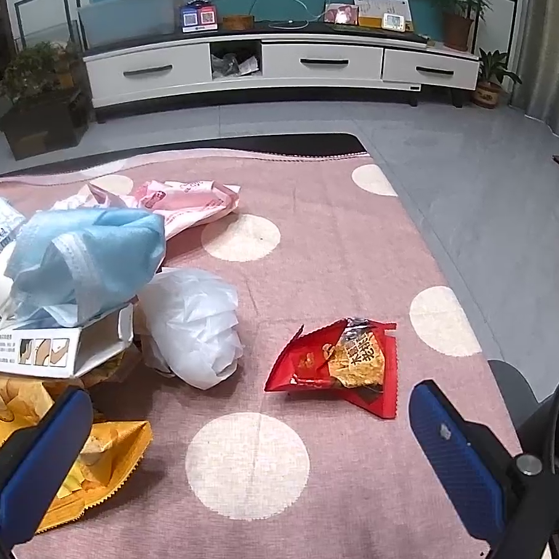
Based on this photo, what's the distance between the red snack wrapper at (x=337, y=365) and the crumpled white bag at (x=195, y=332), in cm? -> 8.6cm.
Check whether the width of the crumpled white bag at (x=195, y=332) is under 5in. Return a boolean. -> True
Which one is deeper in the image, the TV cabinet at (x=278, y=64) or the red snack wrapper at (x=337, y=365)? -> The TV cabinet.
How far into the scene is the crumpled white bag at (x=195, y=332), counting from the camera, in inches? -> 8.1in.
